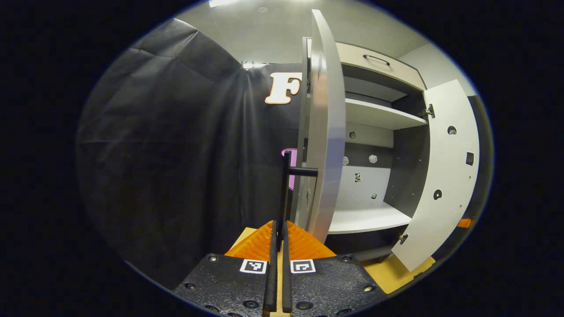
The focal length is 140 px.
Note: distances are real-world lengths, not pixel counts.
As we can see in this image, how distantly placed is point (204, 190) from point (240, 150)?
0.39 meters

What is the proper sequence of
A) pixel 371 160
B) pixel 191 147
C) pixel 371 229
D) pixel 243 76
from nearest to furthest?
pixel 371 229
pixel 191 147
pixel 371 160
pixel 243 76

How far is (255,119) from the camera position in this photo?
864mm

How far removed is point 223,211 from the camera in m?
0.72

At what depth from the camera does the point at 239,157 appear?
2.840ft

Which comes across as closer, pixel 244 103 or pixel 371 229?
pixel 371 229

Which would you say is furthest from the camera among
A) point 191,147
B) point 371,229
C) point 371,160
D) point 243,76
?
point 243,76

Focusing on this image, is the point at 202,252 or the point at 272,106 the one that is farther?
the point at 272,106

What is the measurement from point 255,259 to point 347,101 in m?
0.42

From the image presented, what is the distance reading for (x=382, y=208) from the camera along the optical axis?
0.50 metres

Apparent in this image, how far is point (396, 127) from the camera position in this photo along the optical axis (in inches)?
18.98

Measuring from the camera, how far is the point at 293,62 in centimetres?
85.4

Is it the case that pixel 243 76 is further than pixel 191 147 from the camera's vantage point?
Yes

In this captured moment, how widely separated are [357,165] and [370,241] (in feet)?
1.42

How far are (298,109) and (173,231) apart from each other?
97.4 centimetres

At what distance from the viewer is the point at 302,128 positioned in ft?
1.03

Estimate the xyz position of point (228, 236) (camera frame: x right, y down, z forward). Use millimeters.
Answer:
(-348, 558, 744)

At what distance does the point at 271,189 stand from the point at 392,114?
31.33 inches

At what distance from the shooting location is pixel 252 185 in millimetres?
896

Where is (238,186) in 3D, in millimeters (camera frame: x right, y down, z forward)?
(-279, 188, 867)

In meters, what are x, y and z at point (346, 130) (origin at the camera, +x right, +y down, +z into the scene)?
(0.298, -0.157, 0.581)

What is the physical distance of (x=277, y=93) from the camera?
0.83 metres

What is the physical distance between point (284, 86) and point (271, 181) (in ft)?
2.36
